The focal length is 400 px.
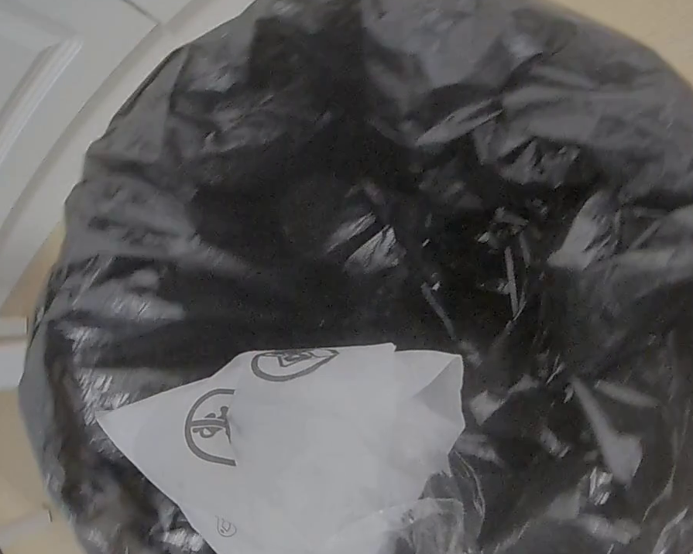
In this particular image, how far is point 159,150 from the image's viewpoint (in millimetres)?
123

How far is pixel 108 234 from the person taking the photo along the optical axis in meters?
0.12

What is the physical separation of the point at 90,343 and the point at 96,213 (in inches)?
1.72

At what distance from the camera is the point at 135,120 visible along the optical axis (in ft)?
0.39

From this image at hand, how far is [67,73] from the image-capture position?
0.33m

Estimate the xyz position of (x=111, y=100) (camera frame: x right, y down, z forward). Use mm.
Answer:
(-248, -199, 392)

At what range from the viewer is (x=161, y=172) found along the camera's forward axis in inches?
4.95

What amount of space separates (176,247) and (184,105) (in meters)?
0.05

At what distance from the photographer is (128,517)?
112 millimetres

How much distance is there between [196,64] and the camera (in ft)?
0.38

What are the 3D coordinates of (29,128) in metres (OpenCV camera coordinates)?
(-0.316, -0.167, 0.345)

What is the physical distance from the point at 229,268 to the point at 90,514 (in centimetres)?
10.0

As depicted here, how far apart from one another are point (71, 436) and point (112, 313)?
4.4 centimetres

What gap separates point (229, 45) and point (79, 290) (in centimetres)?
9.1

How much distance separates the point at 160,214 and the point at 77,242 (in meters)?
0.03

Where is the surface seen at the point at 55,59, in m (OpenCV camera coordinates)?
(-0.258, -0.211, 0.306)

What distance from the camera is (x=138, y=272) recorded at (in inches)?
5.03

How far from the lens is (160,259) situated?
0.13 metres
